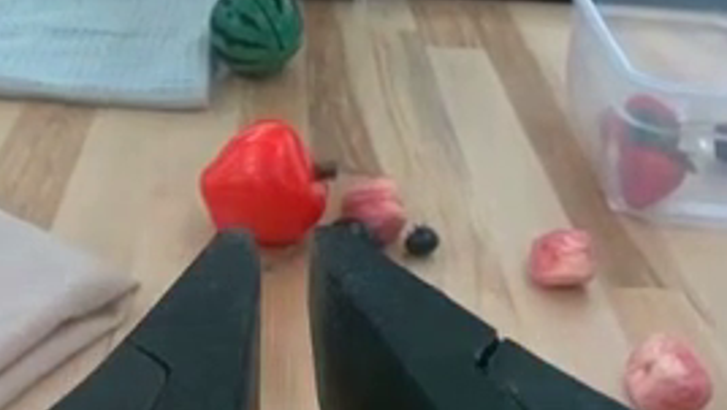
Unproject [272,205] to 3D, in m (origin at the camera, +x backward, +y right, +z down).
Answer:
(-0.403, -0.043, 0.000)

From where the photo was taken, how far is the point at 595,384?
0.382 m

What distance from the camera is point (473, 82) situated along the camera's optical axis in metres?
0.607

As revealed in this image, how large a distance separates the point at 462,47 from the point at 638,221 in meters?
0.217

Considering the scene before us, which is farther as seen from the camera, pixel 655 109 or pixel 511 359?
pixel 655 109

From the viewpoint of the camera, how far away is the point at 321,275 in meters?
0.101

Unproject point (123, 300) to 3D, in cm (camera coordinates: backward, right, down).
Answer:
(-37.6, -10.4, 4.1)

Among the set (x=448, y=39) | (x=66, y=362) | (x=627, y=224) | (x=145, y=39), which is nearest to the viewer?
(x=66, y=362)

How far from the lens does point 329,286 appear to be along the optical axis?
9.7 centimetres

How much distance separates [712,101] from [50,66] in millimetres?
373

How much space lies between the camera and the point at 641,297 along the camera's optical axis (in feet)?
1.424

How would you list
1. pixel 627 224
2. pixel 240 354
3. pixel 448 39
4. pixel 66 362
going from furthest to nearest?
pixel 448 39 → pixel 627 224 → pixel 66 362 → pixel 240 354

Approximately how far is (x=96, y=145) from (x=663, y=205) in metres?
0.302

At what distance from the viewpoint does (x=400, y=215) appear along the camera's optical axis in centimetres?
42.7

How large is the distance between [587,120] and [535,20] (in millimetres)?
212

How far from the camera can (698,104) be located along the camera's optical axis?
0.437 metres

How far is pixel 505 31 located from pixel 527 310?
0.327m

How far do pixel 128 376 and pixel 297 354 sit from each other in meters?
0.306

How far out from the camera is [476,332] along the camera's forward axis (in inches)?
3.17

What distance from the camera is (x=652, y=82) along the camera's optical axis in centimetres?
43.8

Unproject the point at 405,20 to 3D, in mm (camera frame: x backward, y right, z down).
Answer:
(-689, 30, -144)

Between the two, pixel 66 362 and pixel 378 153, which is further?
pixel 378 153
